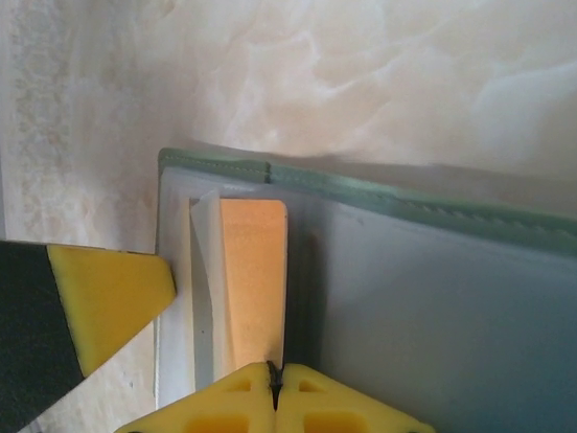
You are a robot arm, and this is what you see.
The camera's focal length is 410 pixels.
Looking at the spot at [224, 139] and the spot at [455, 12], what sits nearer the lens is the spot at [455, 12].
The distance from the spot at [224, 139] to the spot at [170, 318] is 7 cm.
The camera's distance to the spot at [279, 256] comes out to 9 cm.
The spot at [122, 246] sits 20 cm from the camera.
